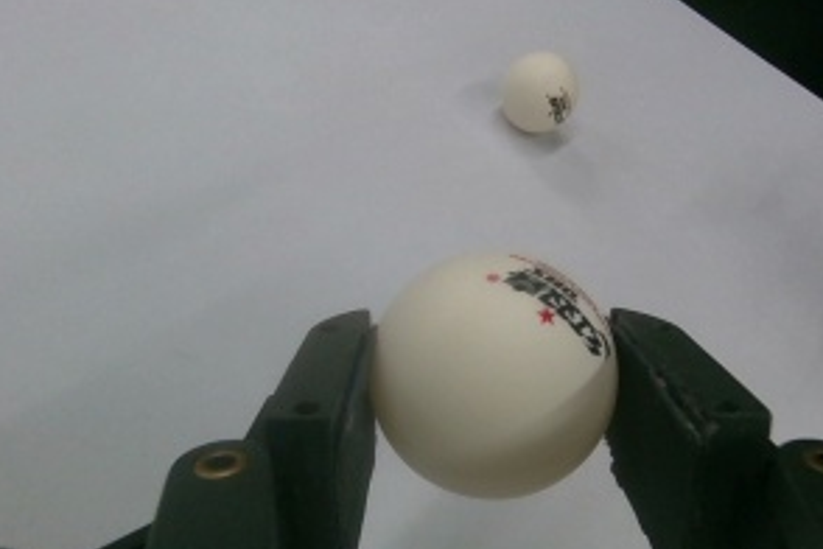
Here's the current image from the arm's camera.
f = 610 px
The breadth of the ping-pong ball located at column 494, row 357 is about 3 cm.
